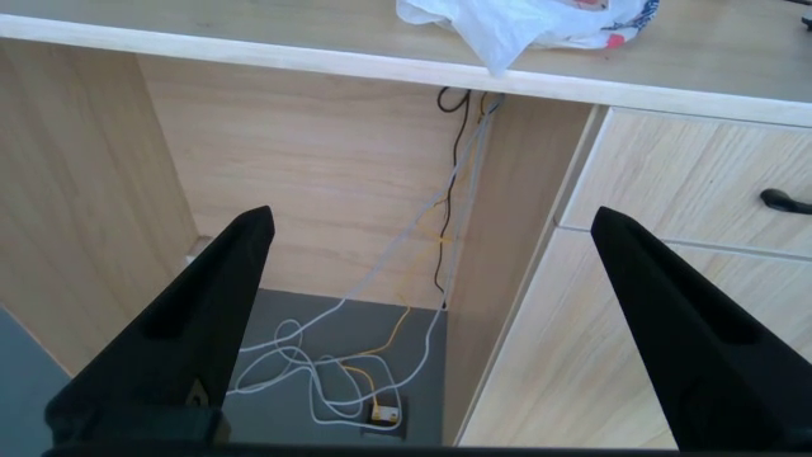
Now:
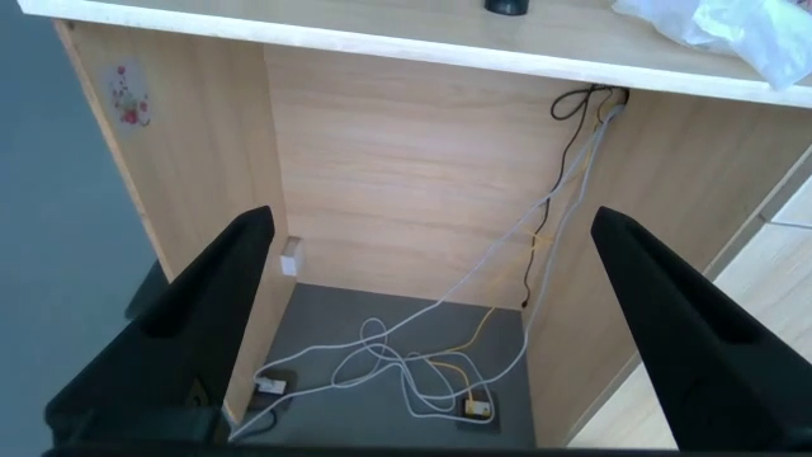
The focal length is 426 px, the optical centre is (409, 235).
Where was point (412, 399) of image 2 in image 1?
[318, 404]
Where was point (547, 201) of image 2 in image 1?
[447, 197]
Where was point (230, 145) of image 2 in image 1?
[80, 142]
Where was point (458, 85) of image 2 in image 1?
[337, 77]
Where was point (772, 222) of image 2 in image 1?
[559, 226]
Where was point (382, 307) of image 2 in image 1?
[300, 308]
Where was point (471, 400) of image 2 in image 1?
[377, 405]
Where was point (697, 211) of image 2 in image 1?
[524, 211]
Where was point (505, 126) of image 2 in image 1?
[393, 119]
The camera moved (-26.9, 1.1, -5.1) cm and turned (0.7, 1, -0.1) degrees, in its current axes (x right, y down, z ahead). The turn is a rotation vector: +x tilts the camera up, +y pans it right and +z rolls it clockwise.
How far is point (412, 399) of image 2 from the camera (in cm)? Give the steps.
Match in image 1: (318, 404)
Lens distortion: small
With the camera's turn undone = (318, 404) rotated by (-0.7, -1, 0.1) degrees = (309, 411)
Shift in x = 309 - 412 = -103 px
Pixels from centre = 309 - 409 = -100 px
Depth = (focal length · move right - pixels from centre · move ahead) / shift = (426 · (-26.9) - (-100) · (-5.1)) / (-103) = (-11459.4 - 510) / (-103) = -11969.4 / (-103) = 116.2 cm
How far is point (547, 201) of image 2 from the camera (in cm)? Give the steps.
Match in image 1: (447, 197)
Lens distortion: small
With the camera's turn undone = (447, 197) rotated by (-0.7, -1, 0.1) degrees = (440, 202)
Shift in x = 440 - 547 = -107 px
Pixels from centre = 440 - 409 = 31 px
Depth = (focal length · move right - pixels from centre · move ahead) / shift = (426 · (-26.9) - 31 · (-5.1)) / (-107) = (-11459.4 - (-158.1)) / (-107) = -11301.3 / (-107) = 105.6 cm
